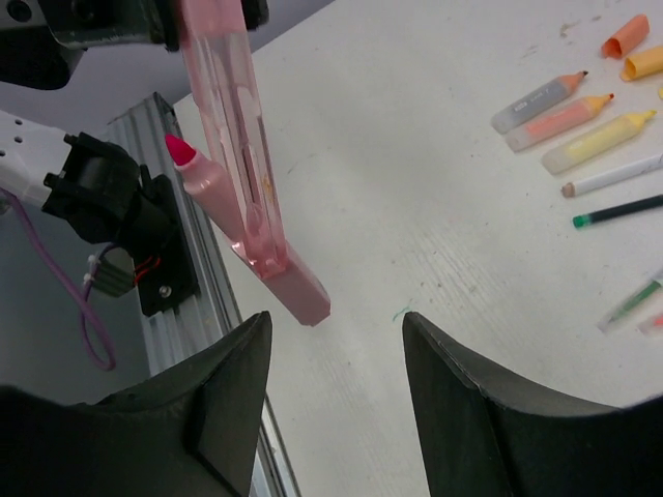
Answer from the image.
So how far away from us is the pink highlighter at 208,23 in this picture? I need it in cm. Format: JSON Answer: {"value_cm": 8.1}
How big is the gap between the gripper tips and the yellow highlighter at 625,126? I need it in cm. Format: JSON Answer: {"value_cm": 36.2}
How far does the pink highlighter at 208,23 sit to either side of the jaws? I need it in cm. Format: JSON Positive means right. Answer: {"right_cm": -2.5}
